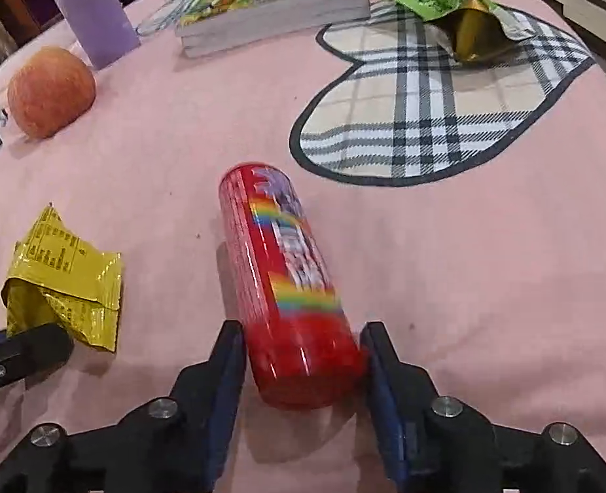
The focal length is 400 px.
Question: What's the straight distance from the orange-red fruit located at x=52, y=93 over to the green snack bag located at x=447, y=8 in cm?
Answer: 31.1 centimeters

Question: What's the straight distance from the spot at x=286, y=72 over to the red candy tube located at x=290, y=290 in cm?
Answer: 16.8 centimeters

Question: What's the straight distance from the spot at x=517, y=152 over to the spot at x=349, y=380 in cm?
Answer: 11.1 centimeters

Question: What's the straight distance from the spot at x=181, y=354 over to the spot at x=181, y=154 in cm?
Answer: 11.9 centimeters

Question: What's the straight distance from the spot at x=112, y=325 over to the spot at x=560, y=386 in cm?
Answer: 16.1 centimeters

